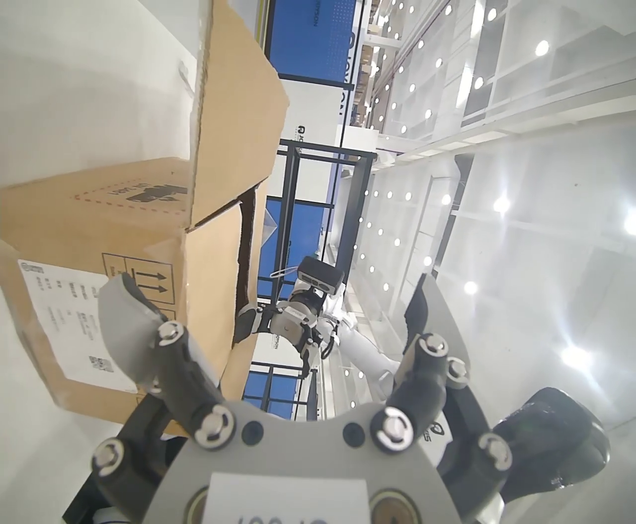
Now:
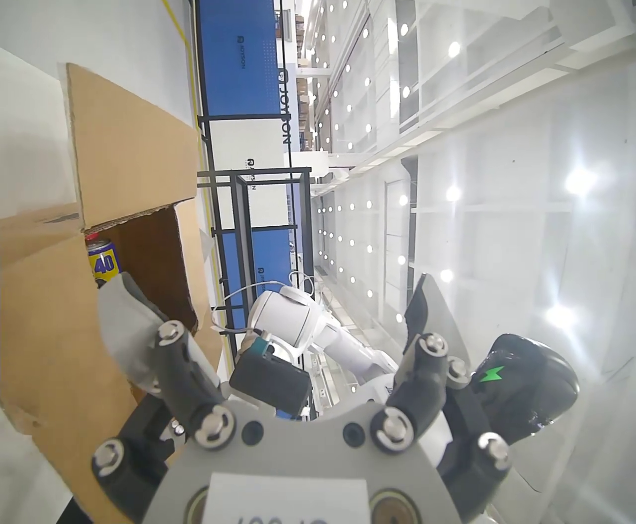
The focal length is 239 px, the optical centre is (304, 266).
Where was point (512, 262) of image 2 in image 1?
[544, 290]
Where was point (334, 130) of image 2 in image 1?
[390, 108]
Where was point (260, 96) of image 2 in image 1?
[322, 59]
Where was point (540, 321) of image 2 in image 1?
[555, 357]
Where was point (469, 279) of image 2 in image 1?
[493, 296]
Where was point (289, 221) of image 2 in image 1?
[327, 199]
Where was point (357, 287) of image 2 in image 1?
[374, 277]
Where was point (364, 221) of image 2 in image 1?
[398, 213]
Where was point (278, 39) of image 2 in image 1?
[357, 2]
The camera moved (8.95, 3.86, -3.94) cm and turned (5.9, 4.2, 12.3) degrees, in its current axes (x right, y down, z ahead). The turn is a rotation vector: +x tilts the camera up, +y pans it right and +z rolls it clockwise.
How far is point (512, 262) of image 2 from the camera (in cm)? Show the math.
In image 1: (544, 290)
Lens distortion: too large to triangulate
Depth by eye: about 401.8 cm
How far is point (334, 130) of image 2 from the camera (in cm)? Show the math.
In image 1: (390, 108)
Lens distortion: small
Without the rotation = (390, 108) rotated by (-5.9, -4.2, -12.3) degrees = (336, 132)
Disparity in x = 336 - 334 = 2 px, too small to triangulate
Depth by eye: about 805.0 cm
